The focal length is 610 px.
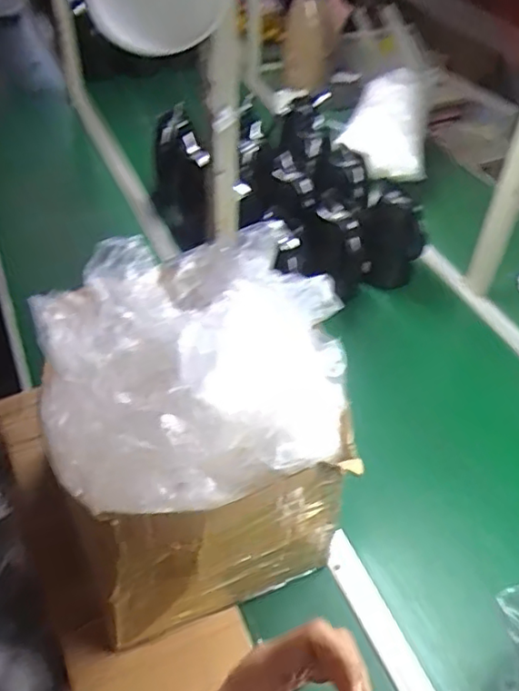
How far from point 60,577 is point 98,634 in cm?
9.5

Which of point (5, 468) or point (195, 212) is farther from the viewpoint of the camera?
point (195, 212)

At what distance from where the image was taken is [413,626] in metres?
0.798

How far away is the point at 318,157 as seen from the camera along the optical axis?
4.164 ft

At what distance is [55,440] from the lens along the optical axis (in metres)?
0.625

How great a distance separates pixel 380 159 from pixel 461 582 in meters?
0.991

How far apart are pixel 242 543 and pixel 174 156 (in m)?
0.865

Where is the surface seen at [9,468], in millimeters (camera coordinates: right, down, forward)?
(-378, 187, 931)

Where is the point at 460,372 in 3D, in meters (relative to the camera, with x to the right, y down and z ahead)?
(0.347, 0.047, 1.050)

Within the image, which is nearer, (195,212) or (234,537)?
(234,537)

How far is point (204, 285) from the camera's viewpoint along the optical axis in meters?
0.846

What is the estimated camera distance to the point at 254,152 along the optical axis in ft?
4.146

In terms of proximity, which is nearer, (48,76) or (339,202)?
(339,202)

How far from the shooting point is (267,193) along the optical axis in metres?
1.211

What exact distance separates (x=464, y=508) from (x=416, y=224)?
569 millimetres

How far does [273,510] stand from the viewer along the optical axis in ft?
2.170

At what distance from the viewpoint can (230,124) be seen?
0.771m

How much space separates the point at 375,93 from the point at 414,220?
478 millimetres

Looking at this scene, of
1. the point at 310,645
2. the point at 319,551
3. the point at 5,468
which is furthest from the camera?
the point at 5,468

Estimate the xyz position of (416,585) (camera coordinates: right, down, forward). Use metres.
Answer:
(0.217, 0.331, 0.837)

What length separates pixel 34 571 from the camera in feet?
2.729

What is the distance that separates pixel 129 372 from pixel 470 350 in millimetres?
637

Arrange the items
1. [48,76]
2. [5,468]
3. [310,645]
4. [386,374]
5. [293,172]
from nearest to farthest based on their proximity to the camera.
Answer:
1. [310,645]
2. [5,468]
3. [386,374]
4. [293,172]
5. [48,76]
